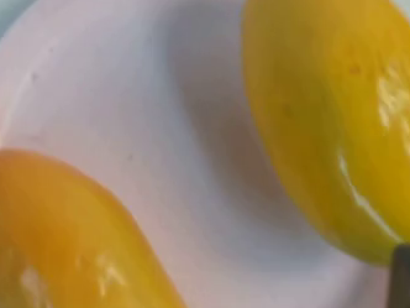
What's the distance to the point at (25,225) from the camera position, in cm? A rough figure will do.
25 cm
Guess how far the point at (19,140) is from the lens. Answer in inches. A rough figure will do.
13 in
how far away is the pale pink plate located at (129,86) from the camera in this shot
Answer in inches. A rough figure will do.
13 in
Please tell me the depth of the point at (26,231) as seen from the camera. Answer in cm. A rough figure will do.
25 cm
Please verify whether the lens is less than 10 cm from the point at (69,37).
No
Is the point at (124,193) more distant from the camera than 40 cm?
No
